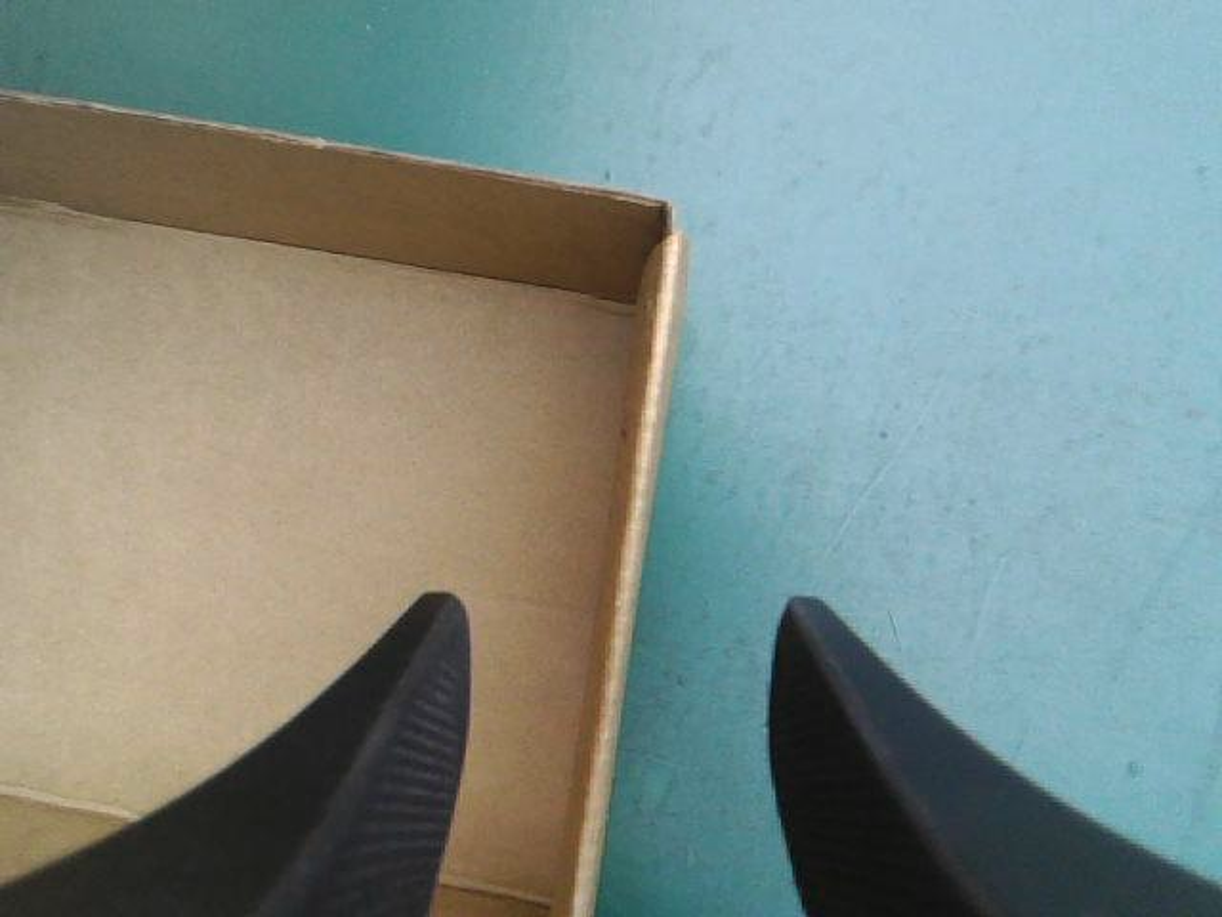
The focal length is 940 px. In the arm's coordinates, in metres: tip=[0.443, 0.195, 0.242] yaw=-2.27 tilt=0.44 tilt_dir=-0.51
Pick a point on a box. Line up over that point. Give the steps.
Box: pixel (319, 383)
Where the gripper would land: (656, 562)
Offset right in the picture ≈ -0.100 m
Offset up in the picture ≈ 0.051 m
Picture right, in the arm's axes = (cos(yaw), sin(yaw)) = (cos(-2.27), sin(-2.27)) = (-0.644, -0.765)
Picture up, in the arm's axes = (-sin(yaw), cos(yaw)) = (0.765, -0.644)
Move = offset right × picture right + offset up × picture up = -0.100 × (-0.644, -0.765) + 0.051 × (0.765, -0.644) = (0.103, 0.044) m
Goal = tip + move = (0.443, 0.195) + (0.103, 0.044) = (0.546, 0.239) m
Length of the move = √(0.103² + 0.044²) = 0.112 m
Already lined up (within 0.02 m)? 0.112 ≥ 0.02, so no
